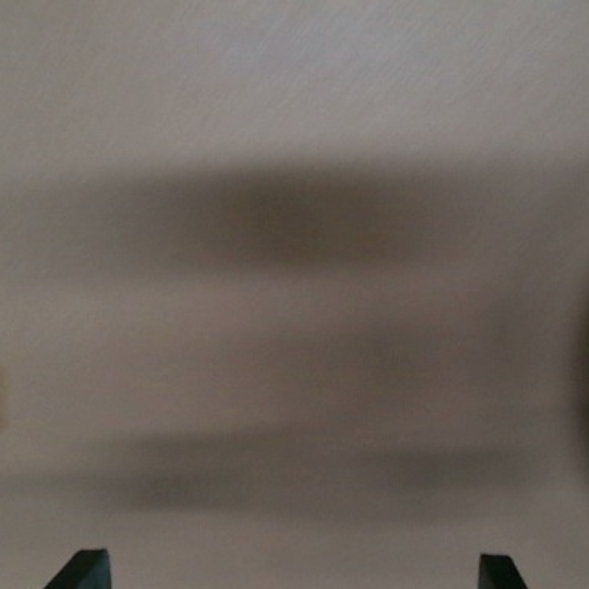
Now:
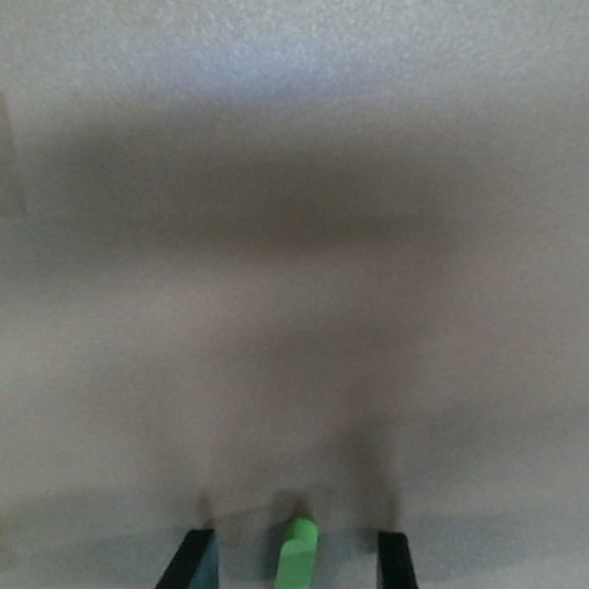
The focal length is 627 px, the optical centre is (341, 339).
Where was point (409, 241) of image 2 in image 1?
[231, 478]
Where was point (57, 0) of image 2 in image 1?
[45, 330]
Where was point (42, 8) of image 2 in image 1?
[37, 332]
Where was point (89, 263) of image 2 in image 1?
[40, 461]
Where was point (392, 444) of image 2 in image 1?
out of view
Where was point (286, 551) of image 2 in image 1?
out of view
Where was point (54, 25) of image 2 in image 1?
[41, 340]
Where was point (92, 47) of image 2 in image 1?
[61, 354]
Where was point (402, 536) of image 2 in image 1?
on the gripper
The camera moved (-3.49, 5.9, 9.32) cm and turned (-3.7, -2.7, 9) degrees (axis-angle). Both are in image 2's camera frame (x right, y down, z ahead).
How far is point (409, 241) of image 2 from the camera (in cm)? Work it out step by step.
Same point in image 1: (231, 478)
Lens distortion: small
With the camera's turn undone = (231, 478) rotated by (3.7, 2.7, -9) degrees = (282, 448)
Disparity in y = 448 − 241 = 207 px
Pixels from centre = 448 − 339 = 109 px
Depth = (focal length × move down − pixels from centre × move ahead) ÷ disparity = (627 × 5.9 − 109 × 9.32) ÷ 207 = (3699.3 − 1015.88) ÷ 207 = 2683.42 ÷ 207 = 13.0 cm
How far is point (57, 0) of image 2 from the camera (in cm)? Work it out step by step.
Same point in image 1: (45, 330)
Lens distortion: small
With the camera's turn undone = (45, 330) rotated by (3.7, 2.7, -9) degrees = (79, 333)
Disparity in y = 333 − 0 = 333 px
Pixels from centre = 333 − 339 = -6 px
Depth = (focal length × move down − pixels from centre × move ahead) ÷ disparity = (627 × 5.9 − (-6) × 9.32) ÷ 333 = (3699.3 − (-55.92)) ÷ 333 = 3755.22 ÷ 333 = 11.3 cm
